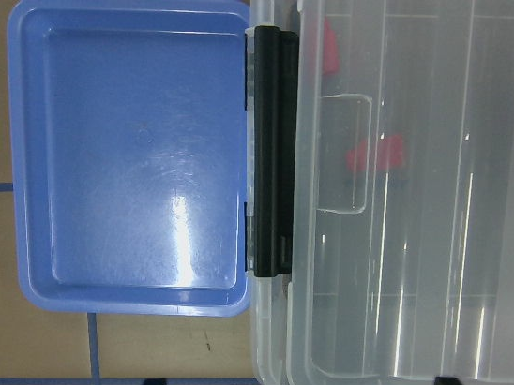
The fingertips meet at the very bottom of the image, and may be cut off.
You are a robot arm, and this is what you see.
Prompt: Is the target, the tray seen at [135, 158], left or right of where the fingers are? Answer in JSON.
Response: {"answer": "left"}

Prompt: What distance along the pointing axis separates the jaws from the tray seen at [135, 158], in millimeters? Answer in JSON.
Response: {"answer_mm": 336}

